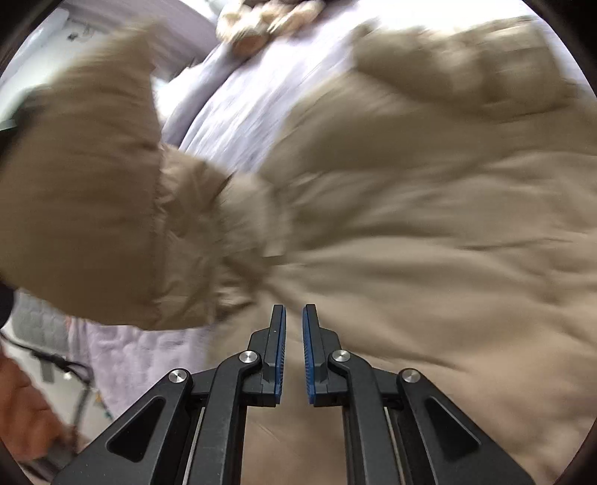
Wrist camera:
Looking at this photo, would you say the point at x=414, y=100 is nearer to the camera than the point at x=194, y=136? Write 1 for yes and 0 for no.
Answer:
1
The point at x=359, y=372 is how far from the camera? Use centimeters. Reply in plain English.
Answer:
The point at x=359, y=372 sits about 6.3 cm away.
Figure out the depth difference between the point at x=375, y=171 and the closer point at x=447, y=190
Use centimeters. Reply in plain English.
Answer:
About 2.3 cm.
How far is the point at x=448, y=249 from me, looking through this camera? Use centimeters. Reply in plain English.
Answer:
Approximately 12.0 cm.
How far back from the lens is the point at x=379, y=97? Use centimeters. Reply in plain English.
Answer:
The point at x=379, y=97 sits about 14.4 cm away.
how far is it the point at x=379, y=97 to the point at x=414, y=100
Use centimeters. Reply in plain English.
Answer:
Around 2.8 cm, point to point.
